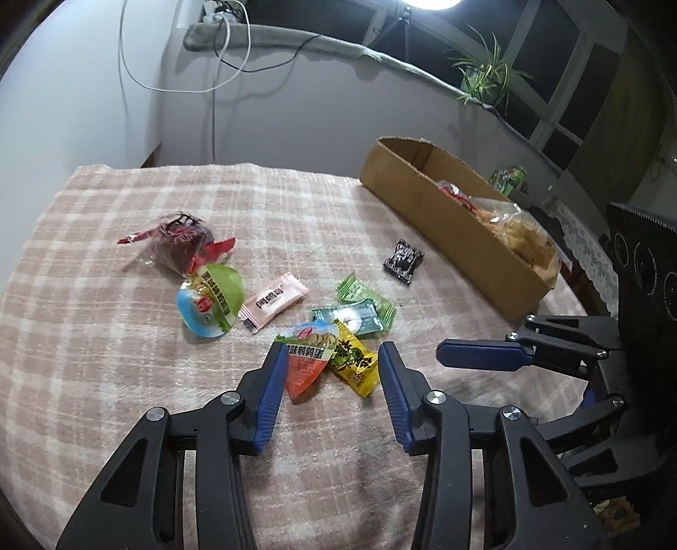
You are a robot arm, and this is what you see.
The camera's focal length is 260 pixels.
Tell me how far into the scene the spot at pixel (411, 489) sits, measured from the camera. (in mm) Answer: around 107 millimetres
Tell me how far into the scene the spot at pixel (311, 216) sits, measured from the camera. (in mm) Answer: around 234 millimetres
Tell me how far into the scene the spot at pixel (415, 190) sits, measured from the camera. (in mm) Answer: around 248 millimetres
